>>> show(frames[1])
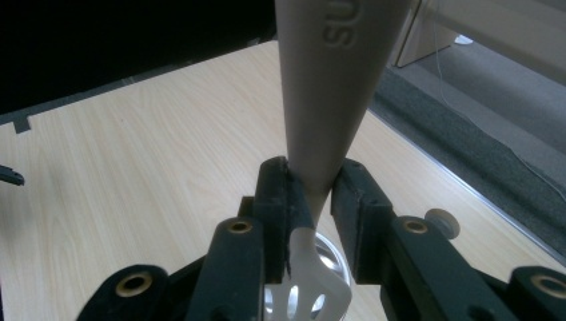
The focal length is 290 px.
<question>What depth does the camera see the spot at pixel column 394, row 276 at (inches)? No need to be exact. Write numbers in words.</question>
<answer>three inches</answer>
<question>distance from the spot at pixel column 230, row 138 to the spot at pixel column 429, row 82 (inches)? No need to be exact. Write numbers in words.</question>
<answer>seventy inches</answer>
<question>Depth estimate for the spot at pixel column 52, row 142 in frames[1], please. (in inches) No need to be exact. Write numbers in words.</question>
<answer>nineteen inches</answer>
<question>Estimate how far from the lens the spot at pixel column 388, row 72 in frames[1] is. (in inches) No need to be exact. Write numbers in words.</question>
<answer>seventy-five inches</answer>
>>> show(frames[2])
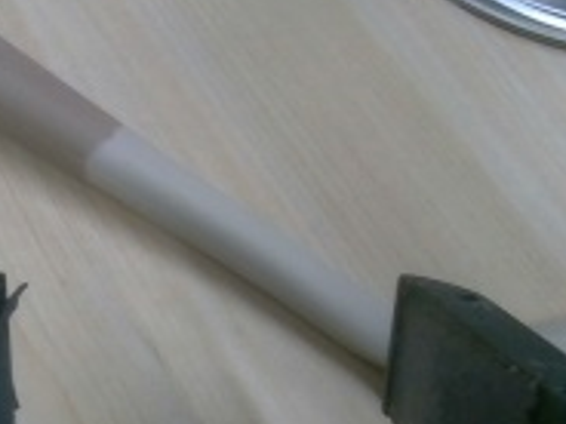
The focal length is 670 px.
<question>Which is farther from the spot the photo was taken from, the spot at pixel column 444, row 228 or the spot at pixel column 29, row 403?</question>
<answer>the spot at pixel column 444, row 228</answer>
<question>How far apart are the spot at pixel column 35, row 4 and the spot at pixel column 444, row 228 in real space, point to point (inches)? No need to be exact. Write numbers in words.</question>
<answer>five inches</answer>
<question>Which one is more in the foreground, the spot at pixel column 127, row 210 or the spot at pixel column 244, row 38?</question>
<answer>the spot at pixel column 127, row 210</answer>
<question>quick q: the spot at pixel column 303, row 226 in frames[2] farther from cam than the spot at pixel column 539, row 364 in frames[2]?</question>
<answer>yes</answer>
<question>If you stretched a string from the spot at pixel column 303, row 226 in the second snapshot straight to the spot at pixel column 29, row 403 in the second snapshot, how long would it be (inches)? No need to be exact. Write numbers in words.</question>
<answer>three inches</answer>
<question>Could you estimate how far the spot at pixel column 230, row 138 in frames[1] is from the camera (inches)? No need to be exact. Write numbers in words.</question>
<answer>twenty inches</answer>
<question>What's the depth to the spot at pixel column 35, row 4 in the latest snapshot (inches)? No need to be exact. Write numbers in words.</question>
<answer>six inches</answer>
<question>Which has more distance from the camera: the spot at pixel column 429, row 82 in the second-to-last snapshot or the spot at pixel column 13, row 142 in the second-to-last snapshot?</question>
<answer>the spot at pixel column 429, row 82 in the second-to-last snapshot</answer>
